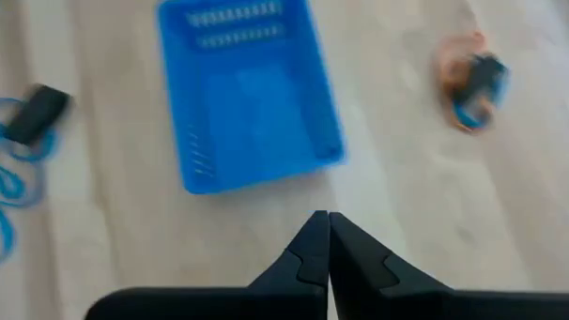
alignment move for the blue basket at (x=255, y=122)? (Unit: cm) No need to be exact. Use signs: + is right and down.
(-5, 0)
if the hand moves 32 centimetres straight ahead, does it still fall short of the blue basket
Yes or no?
No
